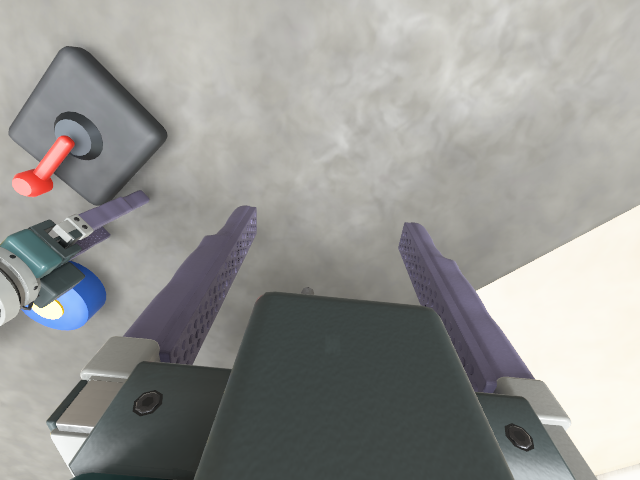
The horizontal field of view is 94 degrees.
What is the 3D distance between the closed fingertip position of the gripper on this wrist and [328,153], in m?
0.213

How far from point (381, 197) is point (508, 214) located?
0.166 m

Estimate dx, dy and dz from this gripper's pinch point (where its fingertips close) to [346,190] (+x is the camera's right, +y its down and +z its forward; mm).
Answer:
(28, -56, 210)

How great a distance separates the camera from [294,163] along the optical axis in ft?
1.197

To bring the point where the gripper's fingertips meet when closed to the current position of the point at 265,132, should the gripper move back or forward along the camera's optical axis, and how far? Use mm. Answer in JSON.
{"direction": "forward", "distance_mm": 181}

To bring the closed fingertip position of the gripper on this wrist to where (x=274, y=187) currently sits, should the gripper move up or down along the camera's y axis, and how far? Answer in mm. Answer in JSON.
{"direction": "up", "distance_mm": 60}

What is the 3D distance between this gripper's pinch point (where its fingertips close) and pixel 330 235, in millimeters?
241

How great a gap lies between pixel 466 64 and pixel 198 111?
294 millimetres

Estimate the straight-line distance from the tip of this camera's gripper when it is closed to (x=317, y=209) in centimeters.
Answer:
22.6

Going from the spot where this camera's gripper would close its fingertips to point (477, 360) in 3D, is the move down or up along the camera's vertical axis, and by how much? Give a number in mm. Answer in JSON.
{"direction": "down", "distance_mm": 40}

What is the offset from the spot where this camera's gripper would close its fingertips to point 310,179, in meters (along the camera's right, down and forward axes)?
(-0.017, -0.069, 0.205)

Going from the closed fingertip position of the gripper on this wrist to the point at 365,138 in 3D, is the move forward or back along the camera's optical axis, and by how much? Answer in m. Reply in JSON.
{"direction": "forward", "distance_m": 0.180}

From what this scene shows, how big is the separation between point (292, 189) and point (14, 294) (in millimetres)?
277

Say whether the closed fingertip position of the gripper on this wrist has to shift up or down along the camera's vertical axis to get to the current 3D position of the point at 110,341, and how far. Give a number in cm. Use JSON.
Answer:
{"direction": "down", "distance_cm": 3.2}

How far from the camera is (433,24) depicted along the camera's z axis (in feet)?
0.970

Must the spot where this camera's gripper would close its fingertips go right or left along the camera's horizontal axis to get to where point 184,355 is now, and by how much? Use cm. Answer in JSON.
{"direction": "left", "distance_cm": 4.4}

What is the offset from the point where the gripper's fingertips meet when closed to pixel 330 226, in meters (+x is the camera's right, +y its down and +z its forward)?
(0.009, -0.011, 0.235)

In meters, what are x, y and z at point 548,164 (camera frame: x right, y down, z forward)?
(0.271, -0.089, 0.355)

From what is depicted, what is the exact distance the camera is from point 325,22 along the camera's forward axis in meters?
0.298

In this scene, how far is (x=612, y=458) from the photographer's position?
80.41 inches
